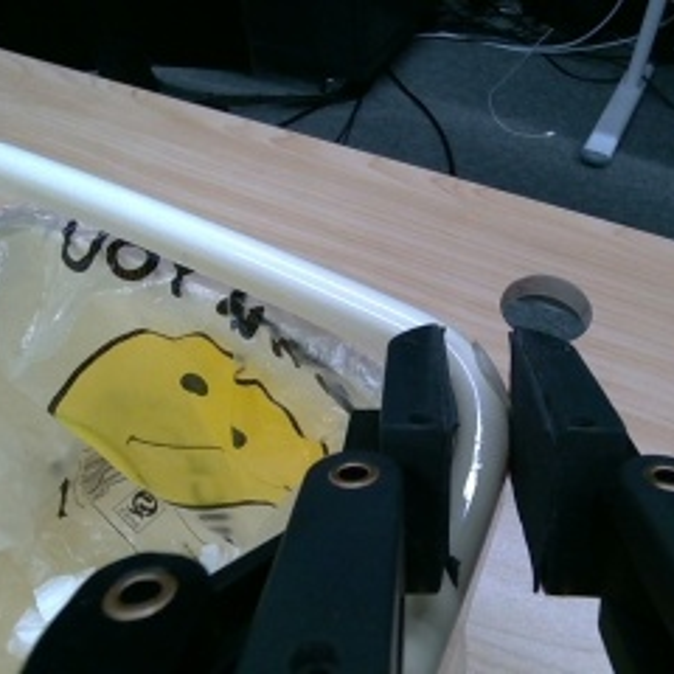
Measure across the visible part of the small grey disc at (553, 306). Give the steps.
Actual span ≈ 4.9 cm
Opposite edges: (505, 294), (592, 317)
Span in the image = √((592 - 505)² + (317 - 294)²) = 90 px
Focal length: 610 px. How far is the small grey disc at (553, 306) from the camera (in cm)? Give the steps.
Depth = focal length × actual span / span in the image = 610 × 4.9 / 90 = 33.2 cm
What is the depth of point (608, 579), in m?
0.074
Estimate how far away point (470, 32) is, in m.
1.873
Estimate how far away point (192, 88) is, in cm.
156.0
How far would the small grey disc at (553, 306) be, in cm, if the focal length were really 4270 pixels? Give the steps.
Depth = focal length × actual span / span in the image = 4270 × 4.9 / 90 = 232.5 cm
